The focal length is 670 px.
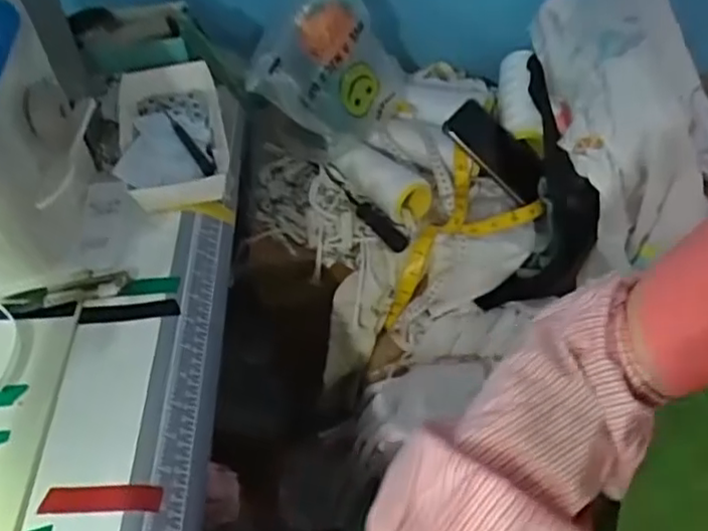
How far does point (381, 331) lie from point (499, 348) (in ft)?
0.51

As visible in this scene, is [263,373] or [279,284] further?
[263,373]

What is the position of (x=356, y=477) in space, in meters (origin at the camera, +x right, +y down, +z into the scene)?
(0.003, 0.247, 0.779)

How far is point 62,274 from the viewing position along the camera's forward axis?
1.839 feet

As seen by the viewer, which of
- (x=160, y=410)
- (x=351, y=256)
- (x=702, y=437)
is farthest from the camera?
(x=351, y=256)

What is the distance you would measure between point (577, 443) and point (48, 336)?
398mm

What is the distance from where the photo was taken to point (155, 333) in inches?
20.47

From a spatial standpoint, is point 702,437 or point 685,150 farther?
point 685,150

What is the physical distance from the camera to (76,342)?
0.52 meters

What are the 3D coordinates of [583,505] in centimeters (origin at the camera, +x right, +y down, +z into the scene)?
(13.0, 13.5, 37.7)

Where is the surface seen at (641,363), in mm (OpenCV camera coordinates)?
(153, 52, 355)

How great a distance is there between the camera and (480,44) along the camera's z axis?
103.1 cm

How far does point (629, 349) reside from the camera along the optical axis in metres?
0.36

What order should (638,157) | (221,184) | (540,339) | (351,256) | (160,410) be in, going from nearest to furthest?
(540,339) < (160,410) < (221,184) < (638,157) < (351,256)

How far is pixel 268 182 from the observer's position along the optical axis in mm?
901

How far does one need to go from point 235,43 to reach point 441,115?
33.9cm

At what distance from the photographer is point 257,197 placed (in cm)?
88.5

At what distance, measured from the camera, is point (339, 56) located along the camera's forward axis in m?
0.81

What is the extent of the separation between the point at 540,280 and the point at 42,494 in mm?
607

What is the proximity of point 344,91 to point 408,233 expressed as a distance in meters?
0.19

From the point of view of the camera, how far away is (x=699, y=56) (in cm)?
102.3

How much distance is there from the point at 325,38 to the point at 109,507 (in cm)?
58.6

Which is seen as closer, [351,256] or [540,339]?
[540,339]
